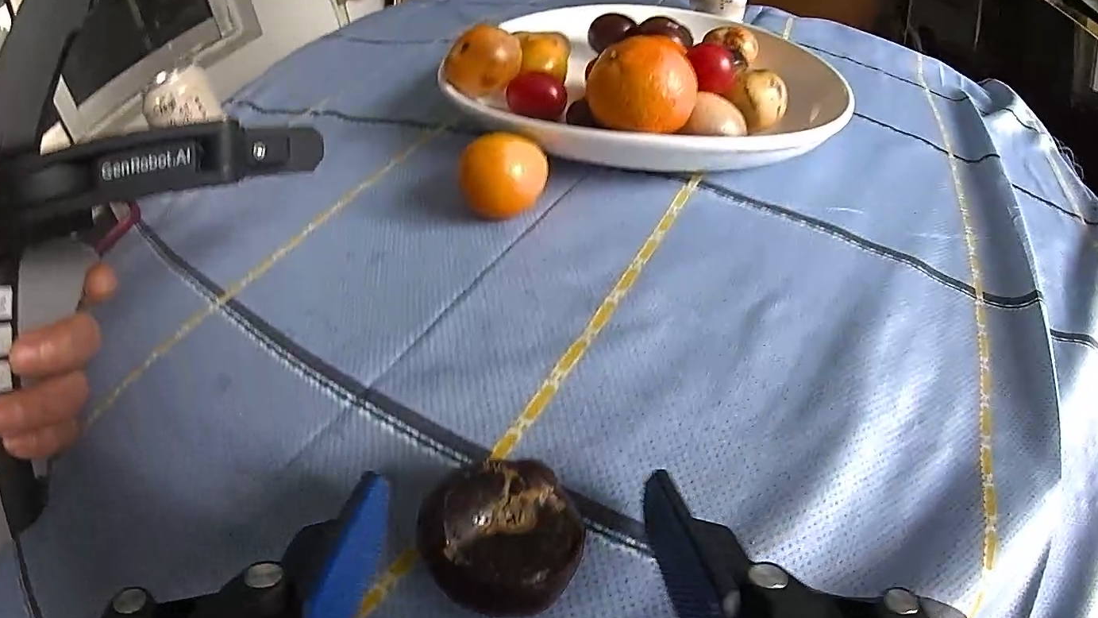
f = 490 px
Input: In the camera image, is the orange fruit at x=504, y=170 up or down from the dark brown round fruit at x=658, y=26?
Output: down
Input: Camera stays still; the plate at x=822, y=102 moves. Right or left to be horizontally centred?
Output: left
Input: To get to the orange fruit at x=504, y=170 in this view, which way must the plate at x=822, y=102 slide, left or right?
Output: left
Input: Check this for me: is the orange fruit at x=504, y=170 narrower than 9 centimetres?
Output: Yep.
Input: Toward the dark brown round fruit at x=658, y=26, how far does the plate at x=822, y=102 need to go in each camera direction: left/right, up/down, forward/back? Measure in centimeters.
Output: left 8.9; up 6.8; forward 4.1
